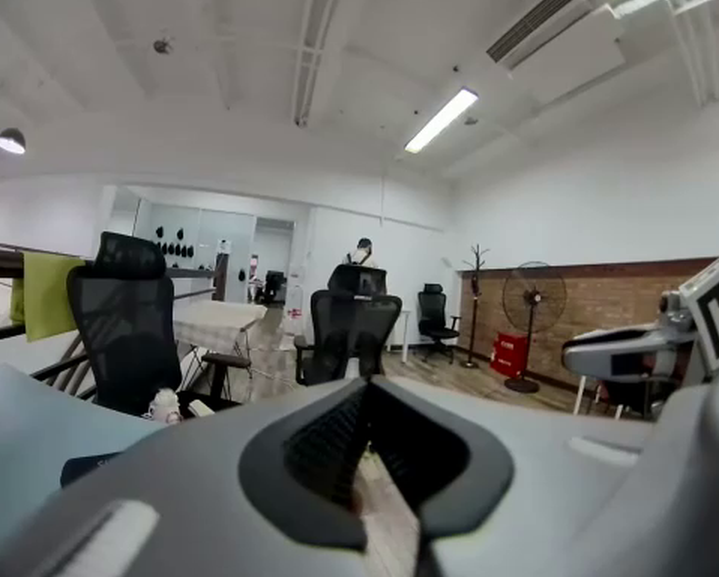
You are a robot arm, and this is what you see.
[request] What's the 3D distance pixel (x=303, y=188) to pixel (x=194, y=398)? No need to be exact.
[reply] They're about 298 centimeters apart.
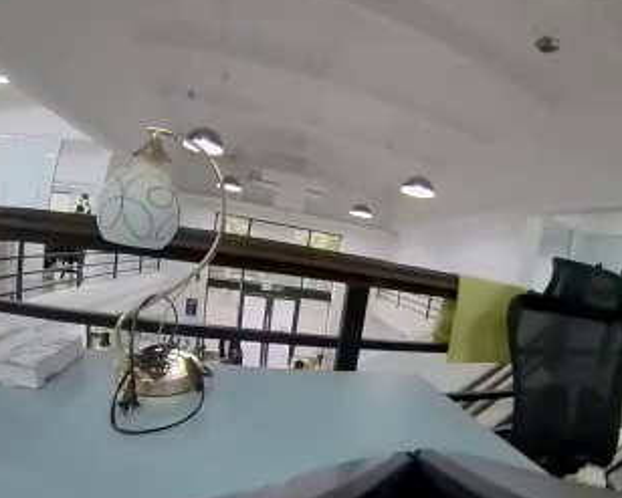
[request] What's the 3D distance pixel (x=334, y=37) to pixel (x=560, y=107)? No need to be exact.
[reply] They're about 289 centimeters apart.
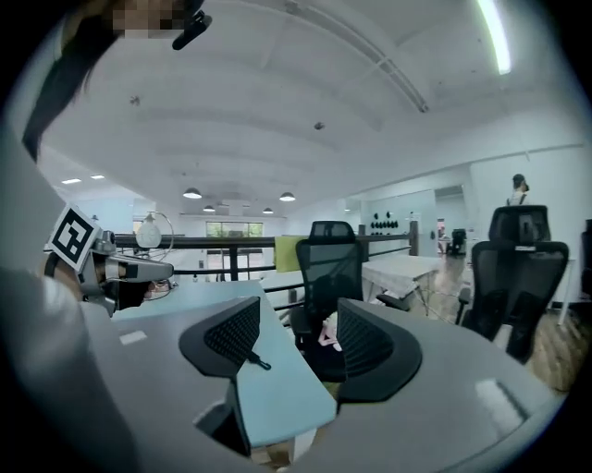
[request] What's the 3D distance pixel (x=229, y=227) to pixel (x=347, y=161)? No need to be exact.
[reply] They're about 569 centimeters apart.
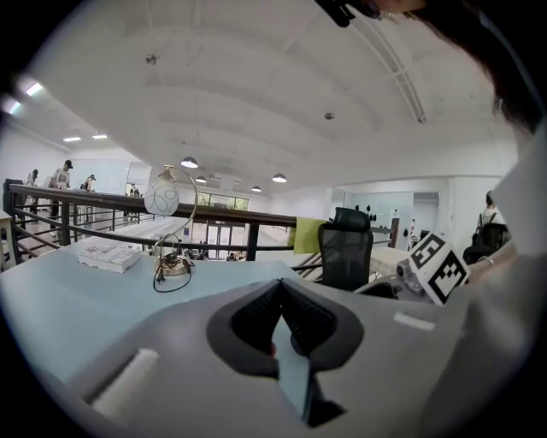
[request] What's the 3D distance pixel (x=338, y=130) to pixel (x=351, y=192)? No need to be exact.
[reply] They're about 286 centimeters apart.
